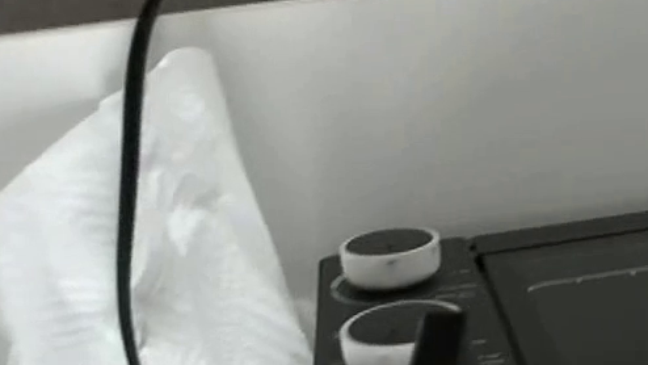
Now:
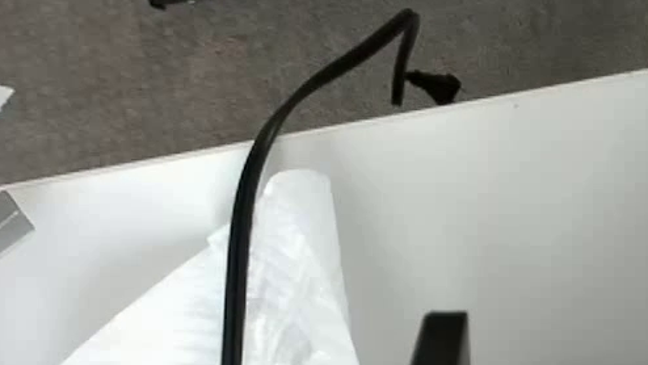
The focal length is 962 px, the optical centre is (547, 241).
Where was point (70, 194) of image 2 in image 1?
out of view
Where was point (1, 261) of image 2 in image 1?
out of view
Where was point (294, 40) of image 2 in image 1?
out of view
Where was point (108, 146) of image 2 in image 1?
out of view
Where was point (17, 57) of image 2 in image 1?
out of view
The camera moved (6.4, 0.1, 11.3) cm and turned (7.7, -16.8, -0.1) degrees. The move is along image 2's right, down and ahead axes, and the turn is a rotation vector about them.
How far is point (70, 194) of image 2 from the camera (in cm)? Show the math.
In image 1: out of view, so can't triangulate
Estimated depth ≈ 38.2 cm
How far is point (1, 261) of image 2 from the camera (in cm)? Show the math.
In image 1: out of view, so can't triangulate
Estimated depth ≈ 38.3 cm
